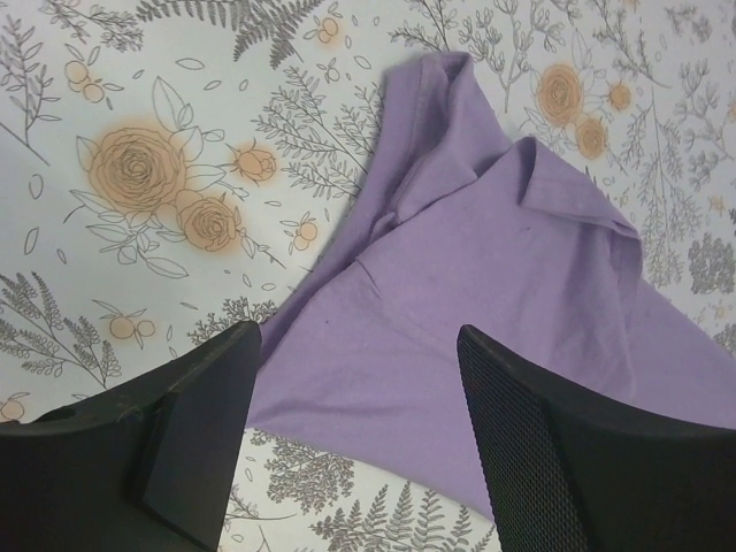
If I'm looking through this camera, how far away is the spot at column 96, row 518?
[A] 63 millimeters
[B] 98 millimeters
A
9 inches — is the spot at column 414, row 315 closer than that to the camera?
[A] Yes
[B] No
B
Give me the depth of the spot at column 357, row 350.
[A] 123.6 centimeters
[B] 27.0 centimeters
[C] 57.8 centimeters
B
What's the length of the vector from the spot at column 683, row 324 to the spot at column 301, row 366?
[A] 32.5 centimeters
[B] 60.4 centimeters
A
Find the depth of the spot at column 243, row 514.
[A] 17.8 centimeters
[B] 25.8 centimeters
B
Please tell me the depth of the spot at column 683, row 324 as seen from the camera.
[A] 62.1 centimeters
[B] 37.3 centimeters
B
